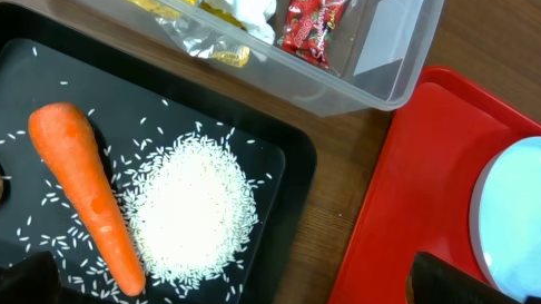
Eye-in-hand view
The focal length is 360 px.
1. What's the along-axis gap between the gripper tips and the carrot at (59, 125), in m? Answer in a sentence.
Counting only the direction the gripper points, the carrot at (59, 125) is ahead of the jaw tips by 0.153 m.
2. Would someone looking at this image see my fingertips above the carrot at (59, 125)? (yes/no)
No.
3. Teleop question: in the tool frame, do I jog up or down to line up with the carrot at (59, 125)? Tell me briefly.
Shift down.
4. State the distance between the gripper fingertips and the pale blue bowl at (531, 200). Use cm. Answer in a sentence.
From the end effector fingertips to the pale blue bowl at (531, 200) it is 44.1 cm.
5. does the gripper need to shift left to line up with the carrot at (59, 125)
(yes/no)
Yes.
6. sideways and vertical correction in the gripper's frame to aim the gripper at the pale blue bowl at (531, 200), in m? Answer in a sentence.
It's 0.324 m right and 0.158 m down in the gripper's frame.
